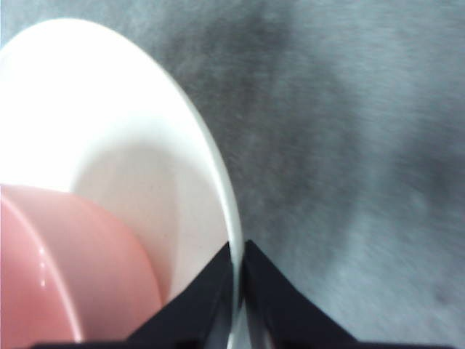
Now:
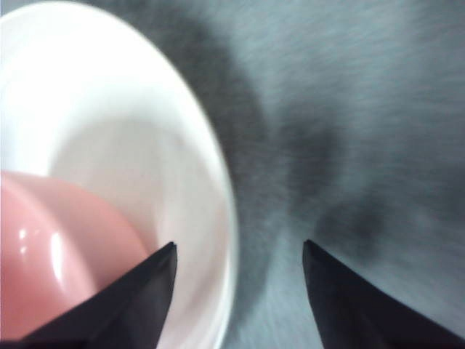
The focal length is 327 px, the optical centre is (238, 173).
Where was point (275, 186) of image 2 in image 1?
[305, 178]
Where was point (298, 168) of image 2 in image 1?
[323, 163]
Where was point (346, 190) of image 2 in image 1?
[361, 179]
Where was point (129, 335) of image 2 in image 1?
on the gripper
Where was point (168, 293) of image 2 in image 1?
on the gripper
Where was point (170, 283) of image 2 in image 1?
on the gripper
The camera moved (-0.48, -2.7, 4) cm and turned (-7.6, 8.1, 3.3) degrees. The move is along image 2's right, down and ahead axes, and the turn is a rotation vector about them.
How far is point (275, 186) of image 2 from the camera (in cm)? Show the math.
Same point in image 1: (305, 178)
Lens distortion: small
With the camera's turn undone = (305, 178) rotated by (7.6, -8.1, -3.3) degrees = (257, 132)
Disparity in y = 132 − 186 = -54 px
Pixels from centre = 132 − 173 = -41 px
Depth = (focal length × move down − pixels from centre × move ahead) / disparity = (327 × (-2.7) − (-41) × 4) / (-54) = (-882.9 − (-164)) / (-54) = -718.9 / (-54) = 13.3 cm
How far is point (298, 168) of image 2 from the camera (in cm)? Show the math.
Same point in image 1: (323, 163)
Lens distortion: small
With the camera's turn undone = (323, 163) rotated by (7.6, -8.1, -3.3) degrees = (274, 116)
Disparity in y = 116 − 168 = -52 px
Pixels from centre = 116 − 173 = -57 px
Depth = (focal length × move down − pixels from centre × move ahead) / disparity = (327 × (-2.7) − (-57) × 4) / (-52) = (-882.9 − (-228)) / (-52) = -654.9 / (-52) = 12.6 cm
